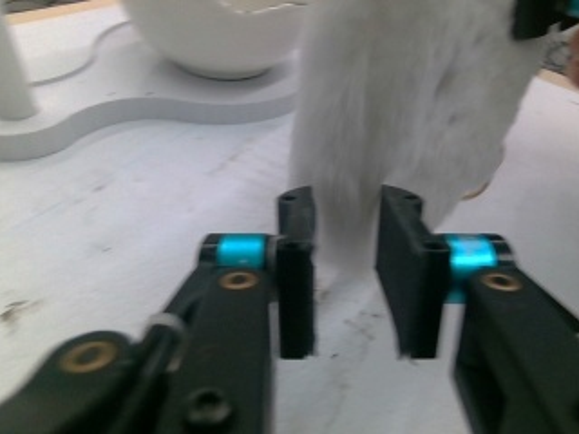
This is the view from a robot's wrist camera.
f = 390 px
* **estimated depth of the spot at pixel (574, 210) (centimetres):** 25
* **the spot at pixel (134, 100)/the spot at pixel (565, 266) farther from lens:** spot at pixel (134, 100)
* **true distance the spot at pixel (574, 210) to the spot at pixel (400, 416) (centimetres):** 20
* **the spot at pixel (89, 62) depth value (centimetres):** 28
